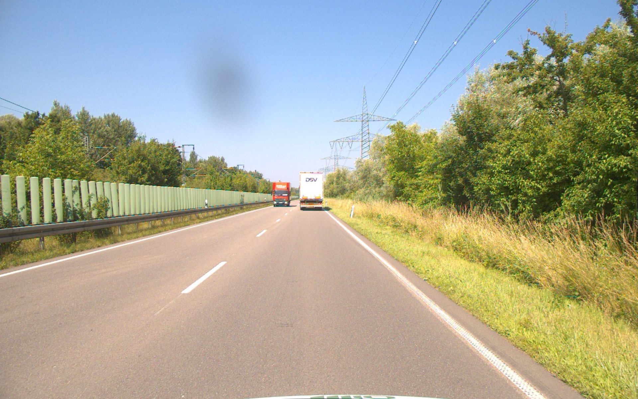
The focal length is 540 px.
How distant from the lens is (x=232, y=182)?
69251mm

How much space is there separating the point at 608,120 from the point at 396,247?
19.8ft

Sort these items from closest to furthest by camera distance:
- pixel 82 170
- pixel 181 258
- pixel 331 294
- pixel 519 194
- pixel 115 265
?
1. pixel 331 294
2. pixel 115 265
3. pixel 181 258
4. pixel 519 194
5. pixel 82 170

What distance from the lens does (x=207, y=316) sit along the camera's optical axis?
22.8 ft

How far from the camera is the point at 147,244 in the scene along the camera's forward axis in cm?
1717

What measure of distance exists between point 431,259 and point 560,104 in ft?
40.7

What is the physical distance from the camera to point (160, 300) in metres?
7.91

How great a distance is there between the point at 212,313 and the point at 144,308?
107 centimetres

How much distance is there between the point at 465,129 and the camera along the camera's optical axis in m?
23.0

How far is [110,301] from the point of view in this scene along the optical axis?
26.1 ft

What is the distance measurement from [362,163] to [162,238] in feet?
149

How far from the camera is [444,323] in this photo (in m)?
6.65

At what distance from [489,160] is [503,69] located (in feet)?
15.8

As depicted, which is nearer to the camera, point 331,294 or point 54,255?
point 331,294

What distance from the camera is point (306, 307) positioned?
7.57 meters

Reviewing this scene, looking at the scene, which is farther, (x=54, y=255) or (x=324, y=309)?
(x=54, y=255)

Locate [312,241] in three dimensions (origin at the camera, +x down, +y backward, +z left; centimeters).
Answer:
(150, -1844, 39)

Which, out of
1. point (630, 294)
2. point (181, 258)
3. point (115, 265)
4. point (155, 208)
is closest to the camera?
point (630, 294)

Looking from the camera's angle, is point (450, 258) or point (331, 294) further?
point (450, 258)

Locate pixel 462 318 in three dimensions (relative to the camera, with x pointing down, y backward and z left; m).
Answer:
(1.50, -6.88, -1.77)

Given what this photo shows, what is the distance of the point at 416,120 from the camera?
50620 mm

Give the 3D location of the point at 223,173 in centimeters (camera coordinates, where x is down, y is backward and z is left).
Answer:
(-279, -6945, 1308)

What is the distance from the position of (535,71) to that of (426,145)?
20.4 metres
